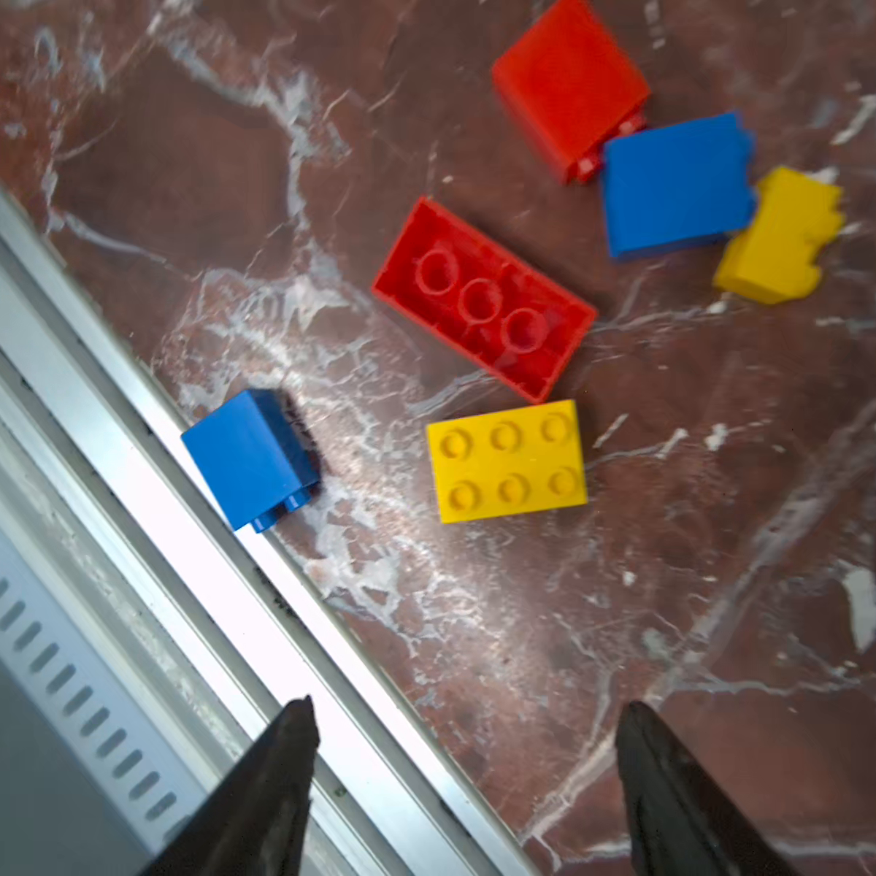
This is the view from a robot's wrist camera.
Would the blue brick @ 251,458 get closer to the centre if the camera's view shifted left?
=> Yes.
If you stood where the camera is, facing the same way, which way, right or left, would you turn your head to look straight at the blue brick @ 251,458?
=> Left.
